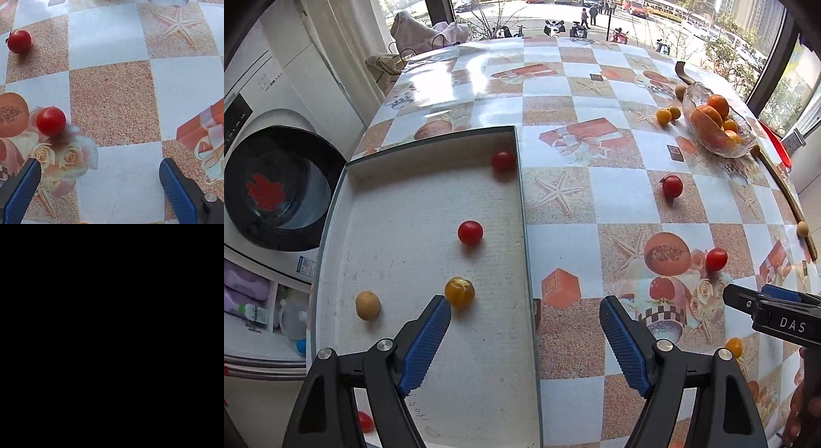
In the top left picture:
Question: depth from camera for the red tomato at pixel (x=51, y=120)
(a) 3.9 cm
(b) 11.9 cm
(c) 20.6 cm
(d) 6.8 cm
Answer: b

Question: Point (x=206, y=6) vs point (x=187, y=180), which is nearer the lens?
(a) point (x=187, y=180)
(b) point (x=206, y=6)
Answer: a

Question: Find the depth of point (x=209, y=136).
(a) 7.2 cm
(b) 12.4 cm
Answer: b

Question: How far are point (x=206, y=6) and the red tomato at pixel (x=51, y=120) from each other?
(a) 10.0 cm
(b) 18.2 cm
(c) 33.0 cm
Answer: b

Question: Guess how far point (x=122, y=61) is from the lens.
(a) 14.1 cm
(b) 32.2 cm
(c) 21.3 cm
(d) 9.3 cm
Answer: a

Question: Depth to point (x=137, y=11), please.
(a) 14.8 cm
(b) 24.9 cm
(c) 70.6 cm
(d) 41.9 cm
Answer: a

